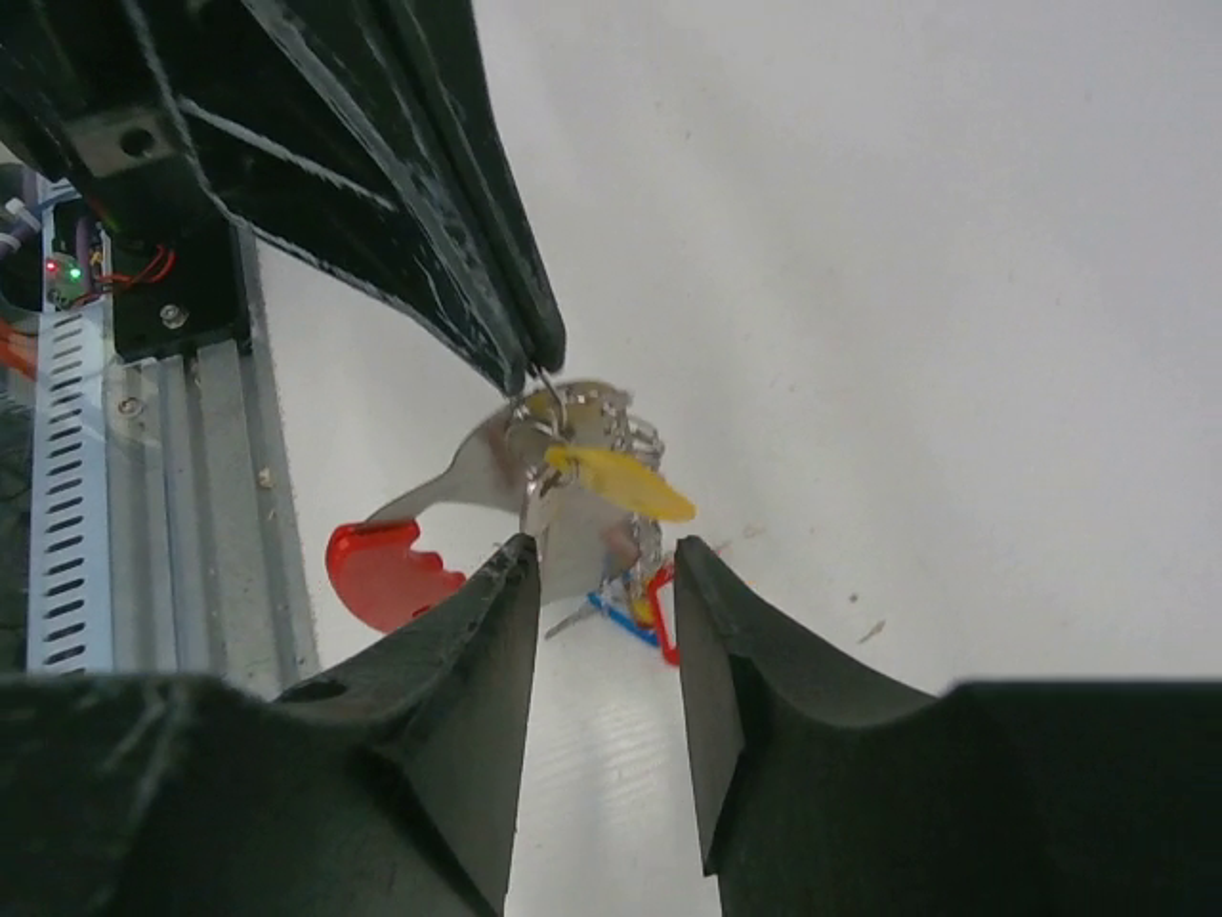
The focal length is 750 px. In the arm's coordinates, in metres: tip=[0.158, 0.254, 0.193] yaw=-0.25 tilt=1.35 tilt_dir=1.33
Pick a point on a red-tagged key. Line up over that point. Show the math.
Red-tagged key: pixel (388, 583)
Where the gripper would land: (636, 703)
Gap right in the image ≈ -0.055 m
Gap up in the image ≈ 0.005 m
Image right, in the arm's axes = (cos(yaw), sin(yaw)) = (cos(-0.25), sin(-0.25)) = (0.969, -0.247)
Image up, in the arm's axes = (-sin(yaw), cos(yaw)) = (0.247, 0.969)
Move = gap right * image right + gap up * image up = -0.055 * (0.969, -0.247) + 0.005 * (0.247, 0.969) = (-0.052, 0.018) m
Target = tip + move = (0.158, 0.254) + (-0.052, 0.018) = (0.106, 0.272) m
Length of the move = sqrt((-0.052)^2 + 0.018^2) = 0.055 m
Lined up already (within 0.02 m)? 0.055 >= 0.02, so no
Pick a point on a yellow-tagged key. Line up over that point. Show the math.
Yellow-tagged key: pixel (608, 472)
Where the gripper would land: (636, 703)
Gap right in the image ≈ 0.000 m
Gap up in the image ≈ 0.022 m
Image right, in the arm's axes = (cos(yaw), sin(yaw)) = (cos(-0.25), sin(-0.25)) = (0.969, -0.247)
Image up, in the arm's axes = (-sin(yaw), cos(yaw)) = (0.247, 0.969)
Move = gap right * image right + gap up * image up = 0.000 * (0.969, -0.247) + 0.022 * (0.247, 0.969) = (0.005, 0.021) m
Target = tip + move = (0.158, 0.254) + (0.005, 0.021) = (0.163, 0.275) m
Length of the move = sqrt(0.005^2 + 0.021^2) = 0.022 m
Lined up already (within 0.02 m)? 0.022 >= 0.02, so no
